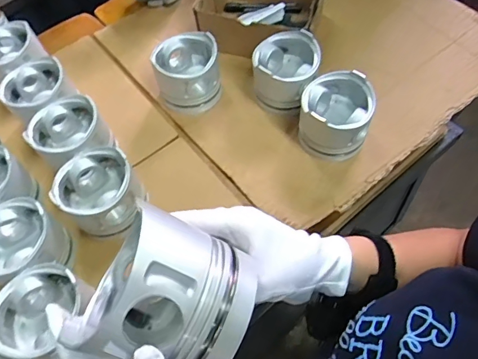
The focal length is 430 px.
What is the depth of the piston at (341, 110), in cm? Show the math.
Edge pixels: (337, 70), (337, 160)
Actual size ~ 13.2 cm
Size in pixels = 160 - 70 = 90 px
Distance = focal length * actual size / size in pixels = 430 * 13.2 / 90 = 63.1 cm
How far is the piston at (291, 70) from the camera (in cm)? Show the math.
Edge pixels: (286, 30), (286, 110)
Actual size ~ 12.6 cm
Size in pixels = 110 - 30 = 80 px
Distance = focal length * actual size / size in pixels = 430 * 12.6 / 80 = 67.7 cm
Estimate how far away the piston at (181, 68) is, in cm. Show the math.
Edge pixels: (187, 32), (187, 114)
Actual size ~ 13.3 cm
Size in pixels = 114 - 32 = 82 px
Distance = focal length * actual size / size in pixels = 430 * 13.3 / 82 = 69.7 cm
